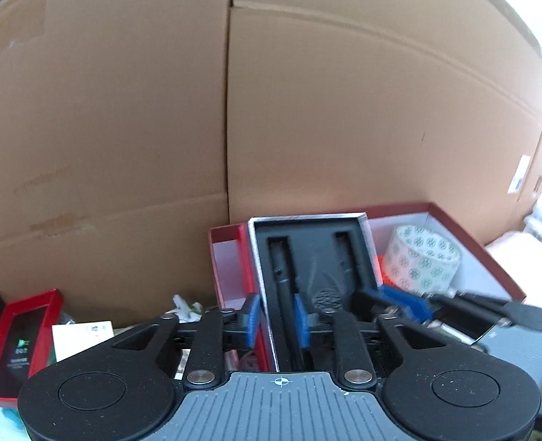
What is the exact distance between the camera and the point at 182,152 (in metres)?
0.197

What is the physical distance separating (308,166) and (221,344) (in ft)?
0.630

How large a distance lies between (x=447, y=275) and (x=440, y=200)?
0.136 meters

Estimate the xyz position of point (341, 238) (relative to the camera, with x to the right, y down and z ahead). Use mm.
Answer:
(47, 12, 175)

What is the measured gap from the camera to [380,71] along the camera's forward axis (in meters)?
0.201

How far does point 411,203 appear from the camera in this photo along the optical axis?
0.302 metres

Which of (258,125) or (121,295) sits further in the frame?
(121,295)

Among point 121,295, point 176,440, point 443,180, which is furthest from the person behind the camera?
point 443,180

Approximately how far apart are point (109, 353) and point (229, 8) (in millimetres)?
207

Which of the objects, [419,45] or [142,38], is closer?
[142,38]

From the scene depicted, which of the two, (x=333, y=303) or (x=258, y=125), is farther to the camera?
(x=258, y=125)

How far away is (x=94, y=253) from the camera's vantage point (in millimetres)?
213

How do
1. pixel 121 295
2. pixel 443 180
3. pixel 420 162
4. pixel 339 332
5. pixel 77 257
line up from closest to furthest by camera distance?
pixel 339 332 < pixel 77 257 < pixel 121 295 < pixel 420 162 < pixel 443 180

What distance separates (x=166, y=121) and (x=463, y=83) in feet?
1.061

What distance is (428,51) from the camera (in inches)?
7.75

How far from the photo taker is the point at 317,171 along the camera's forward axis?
24.3 centimetres

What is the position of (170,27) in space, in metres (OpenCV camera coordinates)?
(-0.070, -0.134, 0.140)

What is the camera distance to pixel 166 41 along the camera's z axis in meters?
0.145

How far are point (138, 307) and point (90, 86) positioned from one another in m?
0.230

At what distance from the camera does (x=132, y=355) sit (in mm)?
64

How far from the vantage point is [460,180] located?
12.50 inches

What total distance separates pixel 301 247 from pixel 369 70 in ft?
0.552

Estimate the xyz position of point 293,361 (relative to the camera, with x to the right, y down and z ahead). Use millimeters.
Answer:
(12, 78, 134)
